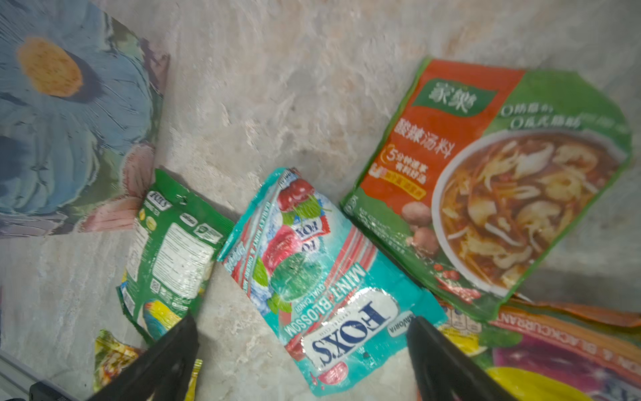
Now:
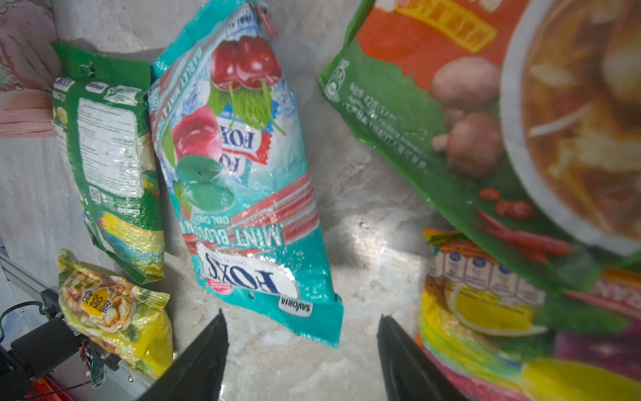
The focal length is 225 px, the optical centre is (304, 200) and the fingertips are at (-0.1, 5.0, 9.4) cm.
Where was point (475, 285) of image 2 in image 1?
[445, 324]
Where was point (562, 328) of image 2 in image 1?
[494, 345]
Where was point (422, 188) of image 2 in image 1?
[404, 265]
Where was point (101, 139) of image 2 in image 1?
[182, 256]
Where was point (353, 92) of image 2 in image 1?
[361, 212]
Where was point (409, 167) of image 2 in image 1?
[396, 253]
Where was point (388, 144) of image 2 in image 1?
[383, 239]
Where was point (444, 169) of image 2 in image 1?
[414, 254]
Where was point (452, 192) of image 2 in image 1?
[420, 267]
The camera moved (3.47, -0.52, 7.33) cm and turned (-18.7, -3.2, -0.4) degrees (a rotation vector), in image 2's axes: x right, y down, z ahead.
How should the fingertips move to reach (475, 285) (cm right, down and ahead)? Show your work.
Match in image 1: (445, 324)
Lens distortion: small, but non-square pixels can throw off triangulation
Depth ≈ 9.3 cm
Right of the camera ≈ 7.1 cm
Down from the camera ≈ 3.3 cm
From the fingertips = (right, down, depth) - fingertips = (7.1, 3.3, 9.3) - (-0.1, 5.0, 9.4) = (7.2, -1.7, -0.1) cm
Between the fingers? no
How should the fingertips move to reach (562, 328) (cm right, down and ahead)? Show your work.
Match in image 1: (494, 345)
Lens distortion: small, but non-square pixels can throw off triangulation
Depth ≈ 8.0 cm
Right of the camera ≈ 9.2 cm
Down from the camera ≈ 4.2 cm
From the fingertips = (right, down, depth) - fingertips = (9.2, 4.2, 8.0) - (-0.1, 5.0, 9.4) = (9.3, -0.8, -1.4) cm
Between the fingers? no
